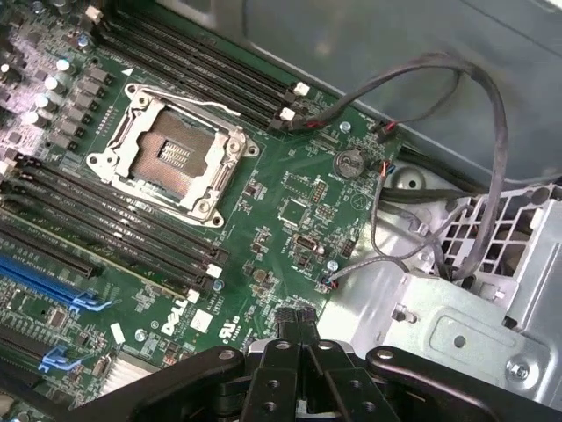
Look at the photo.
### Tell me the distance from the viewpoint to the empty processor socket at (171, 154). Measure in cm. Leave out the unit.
24.0

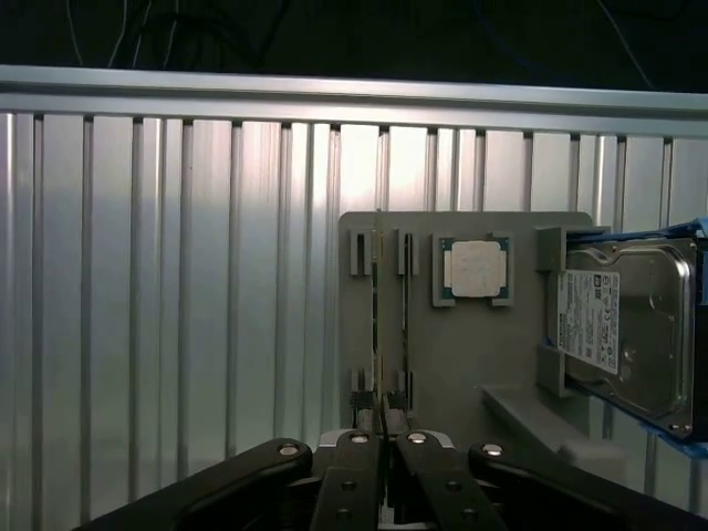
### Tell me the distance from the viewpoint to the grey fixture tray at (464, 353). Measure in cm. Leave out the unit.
35.3

